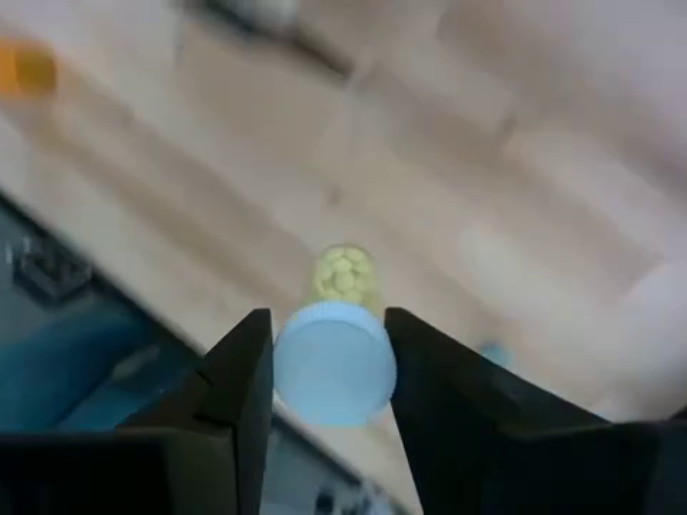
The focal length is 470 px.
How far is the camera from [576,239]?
0.313 metres

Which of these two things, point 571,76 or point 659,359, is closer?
point 571,76

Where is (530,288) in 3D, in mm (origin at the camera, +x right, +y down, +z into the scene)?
(125, 21, 329)

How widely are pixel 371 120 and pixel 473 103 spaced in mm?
64

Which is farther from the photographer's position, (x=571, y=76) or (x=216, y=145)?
(x=216, y=145)

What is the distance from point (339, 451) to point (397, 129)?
0.907ft

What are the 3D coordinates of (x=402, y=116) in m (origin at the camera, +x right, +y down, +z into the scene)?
(0.038, -0.092, 0.308)

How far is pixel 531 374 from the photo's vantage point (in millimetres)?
349

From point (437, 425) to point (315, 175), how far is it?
27.0 centimetres

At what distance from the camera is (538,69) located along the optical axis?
0.285 meters

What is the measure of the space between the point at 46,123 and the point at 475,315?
37.6 centimetres

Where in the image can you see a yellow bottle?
(339, 272)

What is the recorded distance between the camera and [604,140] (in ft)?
0.956

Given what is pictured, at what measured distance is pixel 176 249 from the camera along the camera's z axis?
37.7 cm

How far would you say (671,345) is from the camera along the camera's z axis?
1.057 feet

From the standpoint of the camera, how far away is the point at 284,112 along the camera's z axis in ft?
1.057

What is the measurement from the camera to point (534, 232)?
316 millimetres

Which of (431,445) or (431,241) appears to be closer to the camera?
(431,445)
